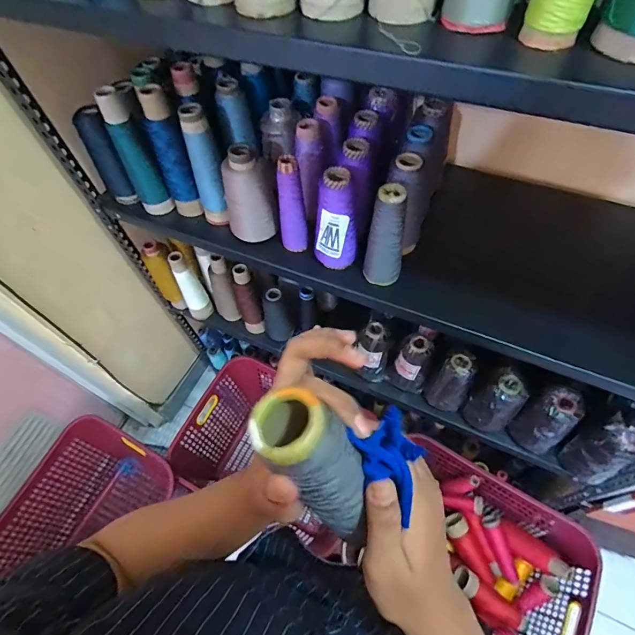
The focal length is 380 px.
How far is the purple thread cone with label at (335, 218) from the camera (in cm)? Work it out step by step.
Edges: (340, 166), (334, 270)
Real size ≈ 16.9 cm
Size in pixels = √((340 − 334)² + (270 − 166)²) = 104 px
Depth = focal length × real size / size in pixels = 380 × 16.9 / 104 = 61.7 cm
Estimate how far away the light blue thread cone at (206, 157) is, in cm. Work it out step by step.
Edges: (189, 103), (222, 226)
Real size ≈ 22.4 cm
Size in pixels = √((222 − 189)² + (226 − 103)²) = 127 px
Depth = focal length × real size / size in pixels = 380 × 22.4 / 127 = 67.0 cm
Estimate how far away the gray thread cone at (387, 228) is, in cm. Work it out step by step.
Edges: (394, 182), (379, 286)
Real size ≈ 16.5 cm
Size in pixels = √((394 − 379)² + (286 − 182)²) = 105 px
Depth = focal length × real size / size in pixels = 380 × 16.5 / 105 = 59.7 cm
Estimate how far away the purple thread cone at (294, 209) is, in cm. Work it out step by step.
Edges: (285, 154), (296, 252)
Real size ≈ 16.6 cm
Size in pixels = √((296 − 285)² + (252 − 154)²) = 99 px
Depth = focal length × real size / size in pixels = 380 × 16.6 / 99 = 63.7 cm
